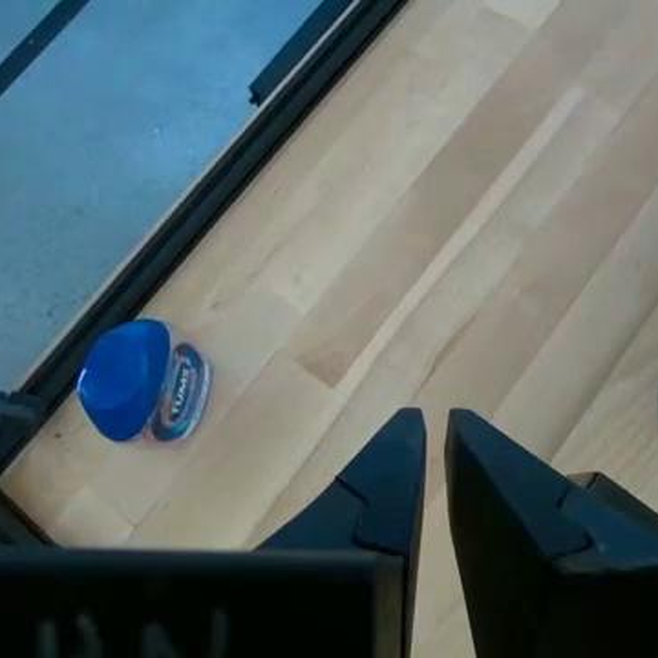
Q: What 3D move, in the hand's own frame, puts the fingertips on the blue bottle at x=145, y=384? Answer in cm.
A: The gripper should go 13.9cm left, 7.9cm down and 19.4cm forward.
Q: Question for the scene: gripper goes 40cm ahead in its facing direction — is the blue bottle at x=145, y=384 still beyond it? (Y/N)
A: N
